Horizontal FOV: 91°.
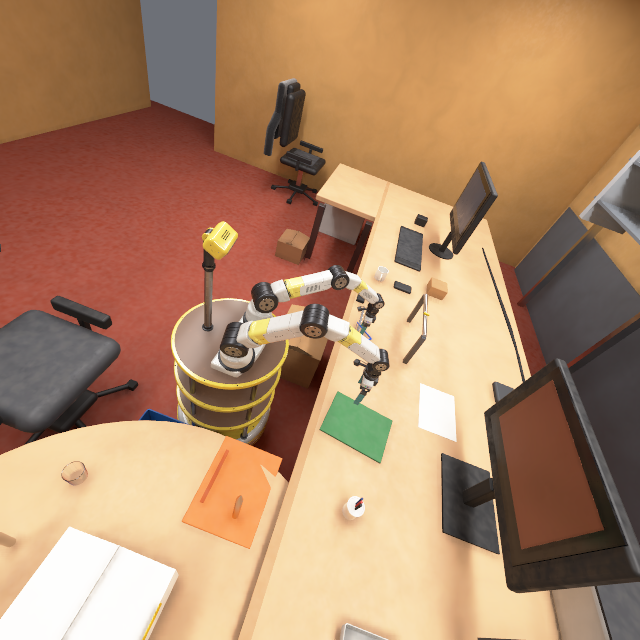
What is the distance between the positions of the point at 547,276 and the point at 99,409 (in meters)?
4.855

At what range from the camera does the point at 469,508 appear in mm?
1462

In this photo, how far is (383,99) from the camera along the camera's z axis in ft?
13.664

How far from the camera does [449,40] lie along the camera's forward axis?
3642mm

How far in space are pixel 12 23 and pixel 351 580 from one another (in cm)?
596.2

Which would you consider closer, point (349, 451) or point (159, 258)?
point (349, 451)

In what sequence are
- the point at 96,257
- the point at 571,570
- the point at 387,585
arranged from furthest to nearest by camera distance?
the point at 96,257 → the point at 387,585 → the point at 571,570

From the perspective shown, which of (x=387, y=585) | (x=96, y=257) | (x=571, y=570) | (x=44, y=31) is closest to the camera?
(x=571, y=570)

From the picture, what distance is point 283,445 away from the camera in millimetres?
2215

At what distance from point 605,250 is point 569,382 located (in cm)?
331.6

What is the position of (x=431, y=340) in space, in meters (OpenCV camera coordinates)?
(0.782, 0.144, 2.214)

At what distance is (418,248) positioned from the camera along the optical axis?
3033mm

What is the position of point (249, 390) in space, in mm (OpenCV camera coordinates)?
(-378, 378, 1690)

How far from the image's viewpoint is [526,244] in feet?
16.002

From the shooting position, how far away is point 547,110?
381.2 centimetres

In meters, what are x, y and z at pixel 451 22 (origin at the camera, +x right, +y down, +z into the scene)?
(1.477, -3.341, 3.544)

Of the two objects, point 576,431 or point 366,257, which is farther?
point 366,257

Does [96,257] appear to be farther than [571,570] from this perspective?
Yes

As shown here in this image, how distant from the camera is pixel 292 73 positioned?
4.241 metres

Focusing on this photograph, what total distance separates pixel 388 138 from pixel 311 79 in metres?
1.286

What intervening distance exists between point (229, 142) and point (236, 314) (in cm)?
446.9

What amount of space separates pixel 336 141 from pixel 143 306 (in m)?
3.619

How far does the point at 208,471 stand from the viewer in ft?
4.367
